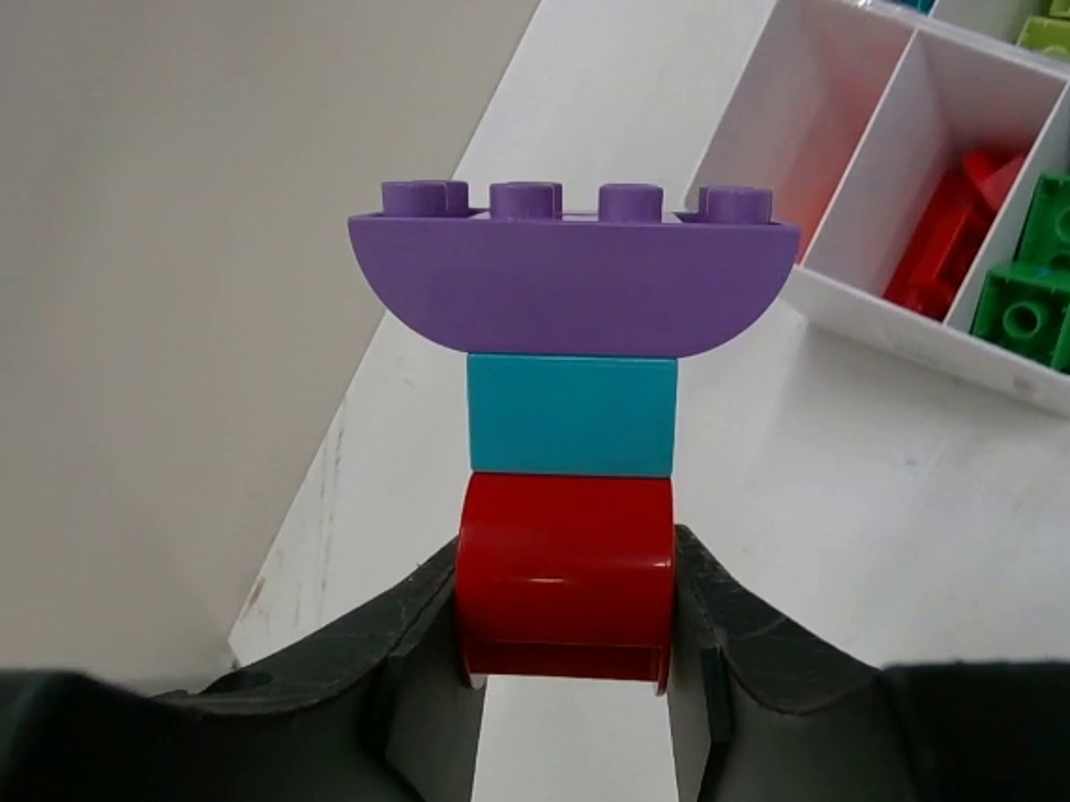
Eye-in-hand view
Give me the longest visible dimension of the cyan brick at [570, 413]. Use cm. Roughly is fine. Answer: It comes to about 3 cm.
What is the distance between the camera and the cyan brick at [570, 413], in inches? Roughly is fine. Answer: Its depth is about 4 in.
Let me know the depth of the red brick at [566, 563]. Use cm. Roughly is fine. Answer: The depth is 11 cm.
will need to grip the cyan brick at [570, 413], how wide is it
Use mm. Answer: Looks like 19 mm.
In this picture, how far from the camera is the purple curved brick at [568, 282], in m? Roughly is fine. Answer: Roughly 0.10 m.
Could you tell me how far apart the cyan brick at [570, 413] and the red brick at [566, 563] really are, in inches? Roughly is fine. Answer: That's roughly 1 in.
